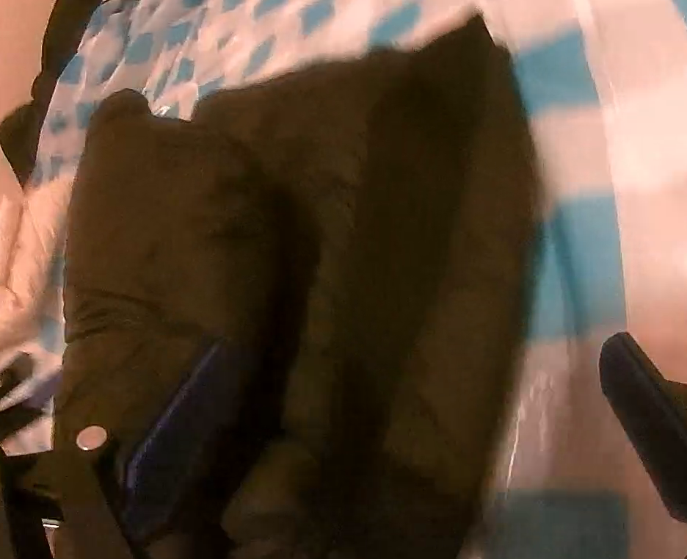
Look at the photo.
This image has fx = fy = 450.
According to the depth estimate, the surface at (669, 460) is 66 mm from the camera.
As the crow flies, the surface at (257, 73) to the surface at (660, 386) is 533 mm.
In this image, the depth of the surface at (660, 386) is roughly 77 mm.
